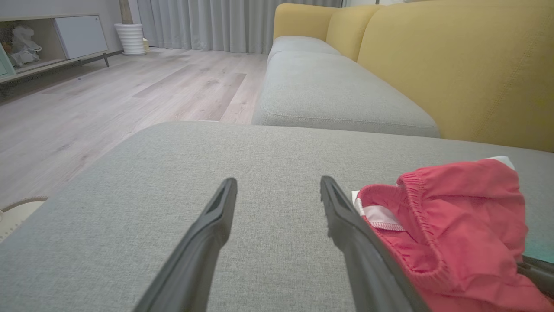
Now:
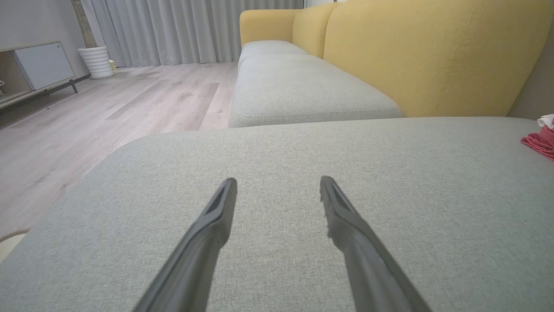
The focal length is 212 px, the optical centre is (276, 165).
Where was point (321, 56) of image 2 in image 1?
[355, 59]
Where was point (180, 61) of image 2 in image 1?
[210, 48]
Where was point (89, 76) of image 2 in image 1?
[121, 52]
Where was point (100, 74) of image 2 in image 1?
[132, 51]
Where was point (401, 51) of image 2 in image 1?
[448, 65]
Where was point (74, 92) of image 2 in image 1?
[106, 66]
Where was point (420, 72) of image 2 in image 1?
[466, 91]
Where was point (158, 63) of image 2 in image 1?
[189, 47]
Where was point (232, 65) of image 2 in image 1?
[261, 57]
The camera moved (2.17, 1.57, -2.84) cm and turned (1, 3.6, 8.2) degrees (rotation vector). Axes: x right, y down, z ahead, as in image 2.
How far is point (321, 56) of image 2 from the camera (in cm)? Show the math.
Same point in image 1: (355, 59)
Lens distortion: small
With the camera's turn undone = (355, 59) rotated by (-1, -3.6, -8.2) degrees = (325, 57)
Disparity in x = 325 - 321 = 4 px, too small to triangulate
Depth by eye ≈ 155.6 cm
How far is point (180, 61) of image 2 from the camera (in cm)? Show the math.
Same point in image 1: (210, 48)
Lens distortion: small
With the camera's turn undone = (210, 48) rotated by (-1, -3.6, -8.2) degrees = (180, 62)
Disparity in y = 62 - 61 = 1 px, too small to triangulate
Depth by eye ≈ 338.9 cm
